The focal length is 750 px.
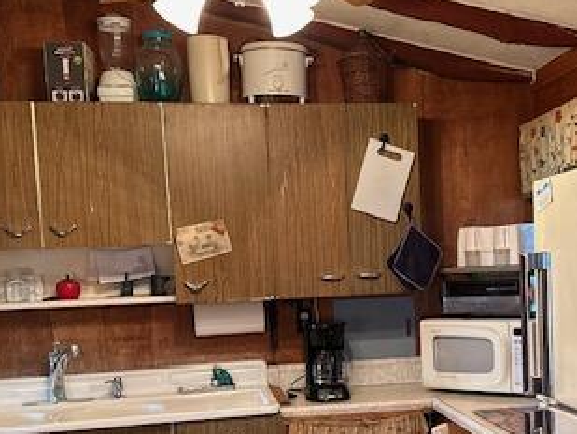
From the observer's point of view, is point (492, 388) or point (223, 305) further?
point (223, 305)

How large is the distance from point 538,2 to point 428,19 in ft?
1.44

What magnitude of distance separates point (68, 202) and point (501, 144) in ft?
6.36

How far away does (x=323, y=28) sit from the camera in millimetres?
3404

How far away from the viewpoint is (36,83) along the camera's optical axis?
132 inches

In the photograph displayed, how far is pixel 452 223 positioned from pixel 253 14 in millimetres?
1289

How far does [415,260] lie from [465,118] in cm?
79

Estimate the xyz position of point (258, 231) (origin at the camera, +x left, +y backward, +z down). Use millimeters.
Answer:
(116, -3105, 61)

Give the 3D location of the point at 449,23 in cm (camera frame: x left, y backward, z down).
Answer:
(-64, -297, -76)

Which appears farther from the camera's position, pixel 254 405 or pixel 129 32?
pixel 129 32

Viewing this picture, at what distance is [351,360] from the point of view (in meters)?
3.39

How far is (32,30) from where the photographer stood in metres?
3.35

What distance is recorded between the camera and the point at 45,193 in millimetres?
3030

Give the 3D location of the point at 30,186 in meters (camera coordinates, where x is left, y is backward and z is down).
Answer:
(0.97, -3.02, -0.11)

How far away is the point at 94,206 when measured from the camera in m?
3.05

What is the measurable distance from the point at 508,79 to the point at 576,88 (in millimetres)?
510

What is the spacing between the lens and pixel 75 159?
120 inches

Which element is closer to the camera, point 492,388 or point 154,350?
point 492,388

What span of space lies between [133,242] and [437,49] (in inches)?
62.2

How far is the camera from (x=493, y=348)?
279 cm

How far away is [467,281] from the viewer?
2.99 meters
